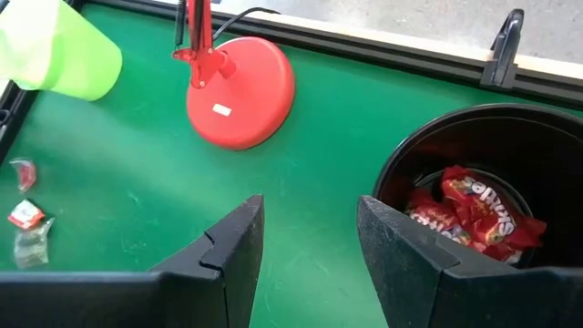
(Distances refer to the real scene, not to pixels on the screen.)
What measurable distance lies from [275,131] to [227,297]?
0.306 metres

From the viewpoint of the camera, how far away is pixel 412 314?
0.070 metres

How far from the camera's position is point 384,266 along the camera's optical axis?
0.083 metres

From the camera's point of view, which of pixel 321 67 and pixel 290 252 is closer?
pixel 290 252

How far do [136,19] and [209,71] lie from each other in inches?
11.44

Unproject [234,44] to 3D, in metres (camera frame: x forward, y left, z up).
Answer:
(0.378, 0.073, 0.152)

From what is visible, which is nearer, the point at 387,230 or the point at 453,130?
the point at 387,230

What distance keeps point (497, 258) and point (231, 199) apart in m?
0.275

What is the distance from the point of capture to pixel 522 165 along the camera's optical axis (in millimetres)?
233

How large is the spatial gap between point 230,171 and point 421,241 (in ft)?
1.056

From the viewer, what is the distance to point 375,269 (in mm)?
90

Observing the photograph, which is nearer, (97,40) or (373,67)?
(373,67)

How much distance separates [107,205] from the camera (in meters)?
0.436

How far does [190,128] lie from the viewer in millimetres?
412

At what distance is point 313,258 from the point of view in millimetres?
313

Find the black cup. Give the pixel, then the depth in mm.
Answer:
(474,145), 235 mm

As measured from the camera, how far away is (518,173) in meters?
0.248

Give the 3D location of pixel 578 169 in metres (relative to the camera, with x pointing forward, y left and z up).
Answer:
(0.191, -0.188, -0.005)
